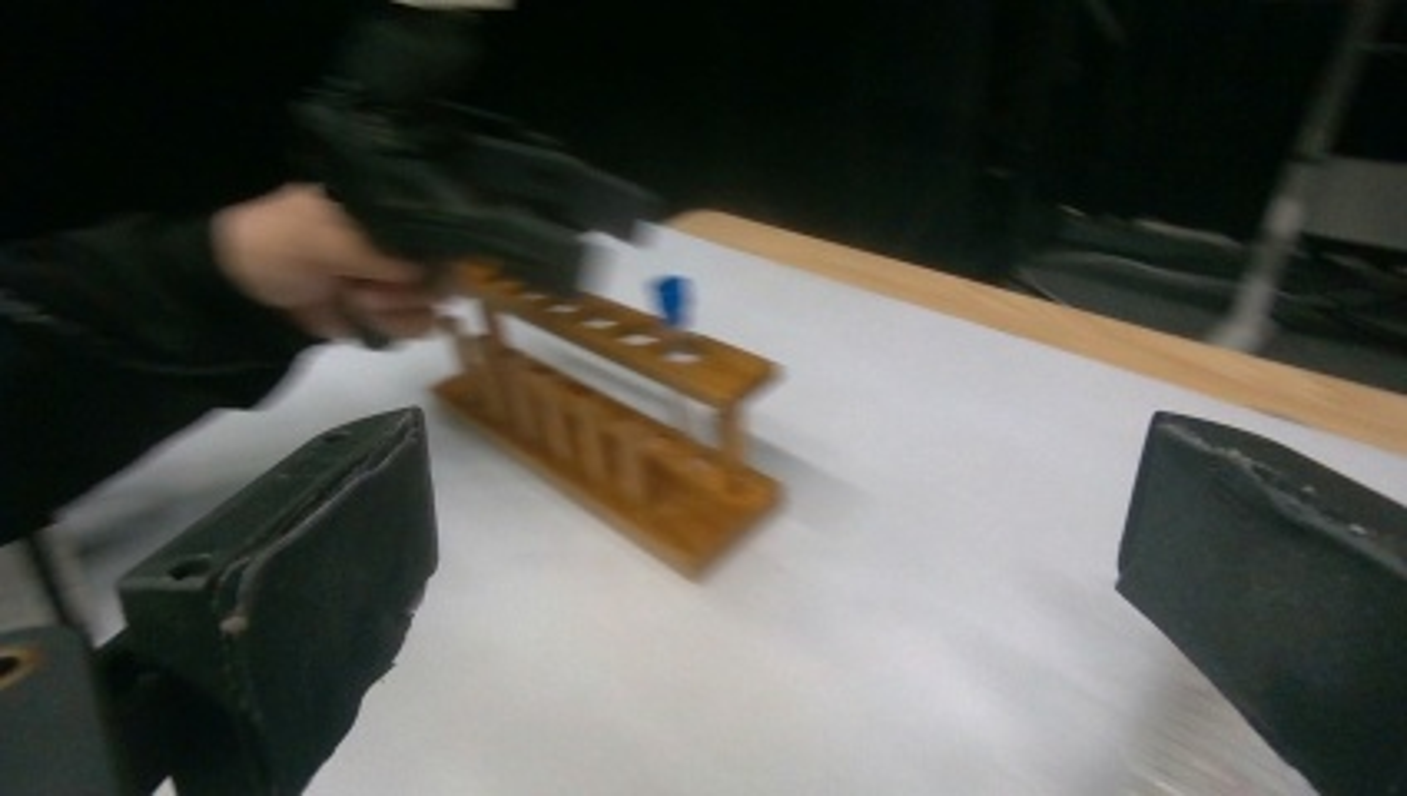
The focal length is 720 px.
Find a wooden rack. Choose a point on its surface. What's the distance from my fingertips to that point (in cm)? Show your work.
Where the fingertips would meet: pixel (759, 439), depth ≈ 11.2 cm
Wooden rack: pixel (671, 489), depth ≈ 36.5 cm
Forward = object depth - fingertip depth = 36.5 - 11.2 = 25.3 cm
Right of the fingertips ≈ -2.4 cm
Down from the fingertips ≈ 4.0 cm
Straight-line distance = sqrt(forward^2 + right^2 + down^2) = sqrt(25.3^2 + (-2.4)^2 + 4.0^2) = 25.7 cm
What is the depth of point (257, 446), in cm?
45.7
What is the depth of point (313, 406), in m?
0.490
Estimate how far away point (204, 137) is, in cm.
97.0
